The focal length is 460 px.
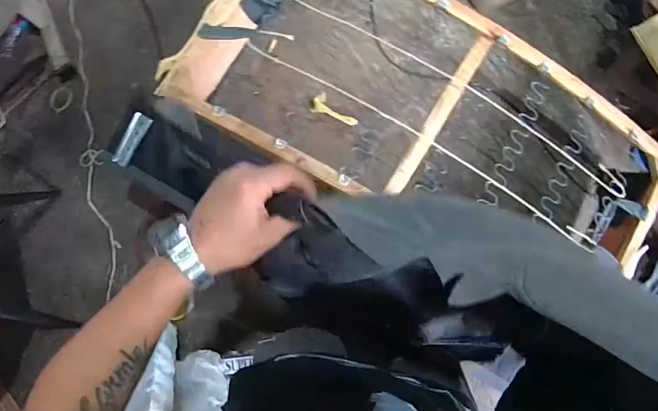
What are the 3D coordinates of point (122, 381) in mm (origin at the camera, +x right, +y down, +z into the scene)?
(-167, 140, 327)

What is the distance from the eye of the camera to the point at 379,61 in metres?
1.37

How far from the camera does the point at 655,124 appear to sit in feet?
4.17

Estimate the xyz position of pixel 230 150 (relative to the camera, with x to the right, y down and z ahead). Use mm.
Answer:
(-218, -124, 1012)

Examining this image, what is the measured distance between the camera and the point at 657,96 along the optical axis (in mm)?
1242

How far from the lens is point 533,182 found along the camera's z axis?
1.33m

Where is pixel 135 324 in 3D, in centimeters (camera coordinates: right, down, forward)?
(-15.6, 9.4, 33.9)

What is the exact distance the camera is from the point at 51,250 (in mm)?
1325

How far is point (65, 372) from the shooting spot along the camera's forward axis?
0.992 ft

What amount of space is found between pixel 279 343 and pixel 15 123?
1.32 metres

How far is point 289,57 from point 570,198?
984mm

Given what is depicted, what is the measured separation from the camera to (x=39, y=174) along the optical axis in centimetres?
132.5

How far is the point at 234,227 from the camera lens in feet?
1.19

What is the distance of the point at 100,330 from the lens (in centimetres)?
32.9
